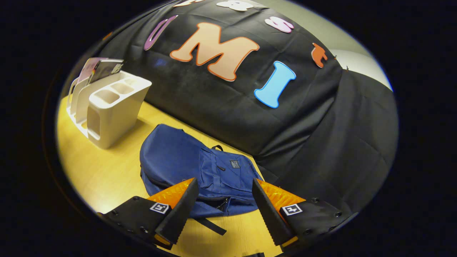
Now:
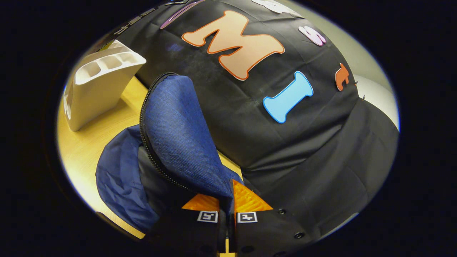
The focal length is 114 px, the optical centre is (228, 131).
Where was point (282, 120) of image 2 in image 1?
[276, 105]
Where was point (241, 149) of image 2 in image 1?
[249, 137]
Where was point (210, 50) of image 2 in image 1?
[198, 63]
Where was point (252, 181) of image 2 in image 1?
[266, 166]
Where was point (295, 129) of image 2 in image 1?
[289, 110]
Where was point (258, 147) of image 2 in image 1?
[262, 133]
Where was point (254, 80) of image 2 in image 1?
[241, 78]
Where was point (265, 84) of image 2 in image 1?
[251, 79]
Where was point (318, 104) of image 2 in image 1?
[304, 83]
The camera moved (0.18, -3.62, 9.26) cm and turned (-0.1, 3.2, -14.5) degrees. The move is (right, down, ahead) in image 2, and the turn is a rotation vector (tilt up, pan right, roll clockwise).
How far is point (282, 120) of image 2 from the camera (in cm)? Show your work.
Match in image 1: (276, 105)
Lens distortion: too large to triangulate
Depth ≈ 51.8 cm
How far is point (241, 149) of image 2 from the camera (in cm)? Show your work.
Match in image 1: (249, 137)
Lens distortion: small
Without the rotation = (249, 137) rotated by (0.1, -3.2, 14.5) degrees = (240, 141)
Shift in y = 141 - 149 = -8 px, too small to triangulate
Depth ≈ 57.6 cm
